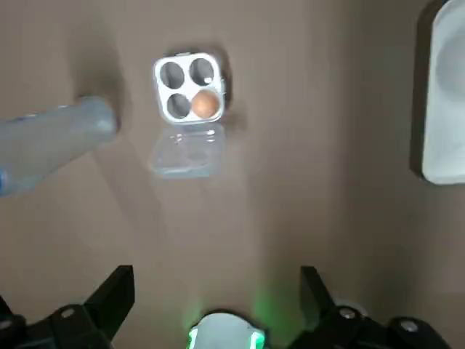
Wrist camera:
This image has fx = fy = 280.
Is it false that the brown egg @ 205,102 is smaller than the small egg box @ 183,74 in real life?

no

Placing ten identical items end to end, which would make the longer row: ten of the brown egg @ 205,102 or the small egg box @ 183,74?

the small egg box

Scanning the photo from the right edge inward, does the brown egg @ 205,102 show up later than the bottle @ 39,142?

no

Scanning the picture left to right like English text, which would you reach first, the brown egg @ 205,102 or the bottle @ 39,142?

the bottle

